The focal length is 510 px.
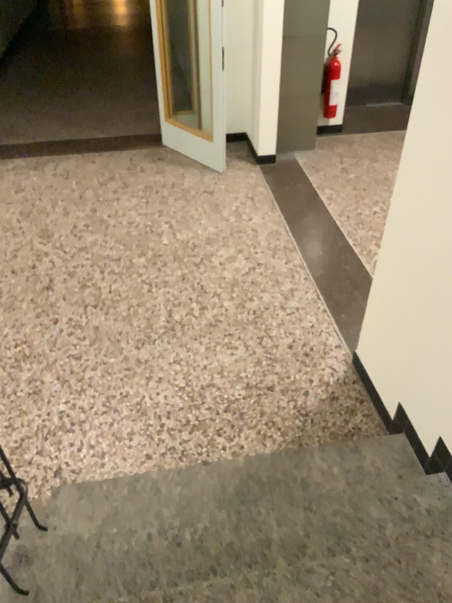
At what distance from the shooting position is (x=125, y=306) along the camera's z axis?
130 inches

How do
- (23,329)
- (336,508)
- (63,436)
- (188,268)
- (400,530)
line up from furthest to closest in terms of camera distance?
1. (188,268)
2. (23,329)
3. (63,436)
4. (336,508)
5. (400,530)

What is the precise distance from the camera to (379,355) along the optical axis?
99.6 inches

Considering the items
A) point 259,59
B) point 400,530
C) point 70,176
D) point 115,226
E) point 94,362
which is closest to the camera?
point 400,530

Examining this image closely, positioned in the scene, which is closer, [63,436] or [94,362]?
[63,436]

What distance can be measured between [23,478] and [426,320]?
1935 mm

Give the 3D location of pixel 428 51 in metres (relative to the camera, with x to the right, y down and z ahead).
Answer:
(0.74, -0.89, 1.84)

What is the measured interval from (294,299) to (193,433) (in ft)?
3.97

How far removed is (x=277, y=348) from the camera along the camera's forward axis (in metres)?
2.99

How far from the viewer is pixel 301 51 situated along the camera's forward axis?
4.41 metres

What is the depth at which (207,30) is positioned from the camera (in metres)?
4.41

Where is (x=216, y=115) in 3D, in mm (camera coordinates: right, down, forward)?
(-79, -1694, 4766)

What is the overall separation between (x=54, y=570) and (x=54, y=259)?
2415 millimetres

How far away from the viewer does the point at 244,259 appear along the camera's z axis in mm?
3703

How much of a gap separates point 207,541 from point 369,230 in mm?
2860

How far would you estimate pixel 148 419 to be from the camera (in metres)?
2.61

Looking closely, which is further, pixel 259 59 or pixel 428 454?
pixel 259 59

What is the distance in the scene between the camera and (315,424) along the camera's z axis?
2.55 m

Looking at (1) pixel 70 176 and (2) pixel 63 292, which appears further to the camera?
(1) pixel 70 176

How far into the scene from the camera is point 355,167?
494 cm

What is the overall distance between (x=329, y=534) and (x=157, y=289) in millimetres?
2059

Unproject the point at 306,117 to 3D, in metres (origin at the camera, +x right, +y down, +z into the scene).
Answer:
(0.76, -1.67, 4.76)

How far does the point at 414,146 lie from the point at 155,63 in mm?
3612
